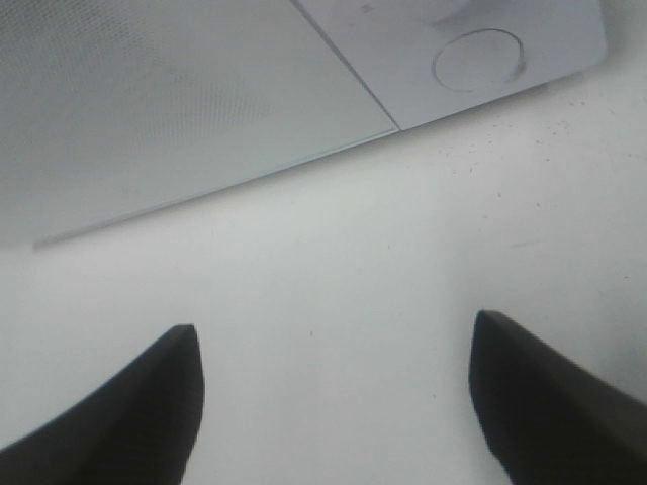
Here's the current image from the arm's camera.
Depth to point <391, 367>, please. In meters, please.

0.229 meters.

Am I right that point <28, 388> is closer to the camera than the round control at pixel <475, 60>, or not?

No.

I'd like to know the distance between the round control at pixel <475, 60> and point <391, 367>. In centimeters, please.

13.6 centimeters.

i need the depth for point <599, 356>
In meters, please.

0.193 meters.

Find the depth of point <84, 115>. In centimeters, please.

23.4 centimeters.

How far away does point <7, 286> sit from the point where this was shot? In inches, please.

15.9 inches.

